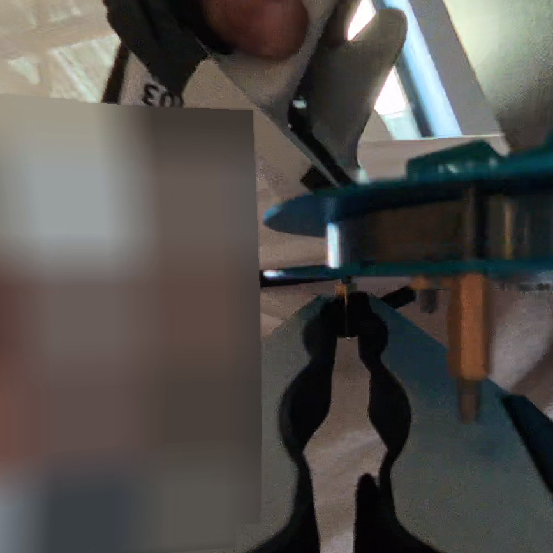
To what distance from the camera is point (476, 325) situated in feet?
0.24

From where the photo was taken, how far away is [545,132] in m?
0.23

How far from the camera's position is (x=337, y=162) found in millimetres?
168

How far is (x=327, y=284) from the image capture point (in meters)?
0.27

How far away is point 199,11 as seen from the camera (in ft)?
0.56

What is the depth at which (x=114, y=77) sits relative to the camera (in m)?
0.26
